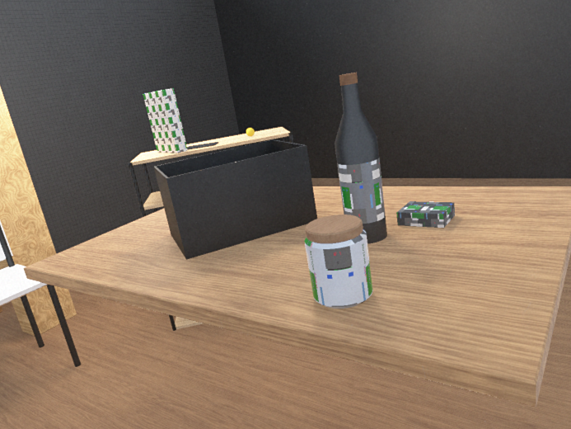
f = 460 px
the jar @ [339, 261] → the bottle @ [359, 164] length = 0.25 m
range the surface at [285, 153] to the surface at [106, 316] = 2.03 m
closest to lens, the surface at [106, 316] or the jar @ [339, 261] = the jar @ [339, 261]
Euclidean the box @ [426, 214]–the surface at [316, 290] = 0.33 m
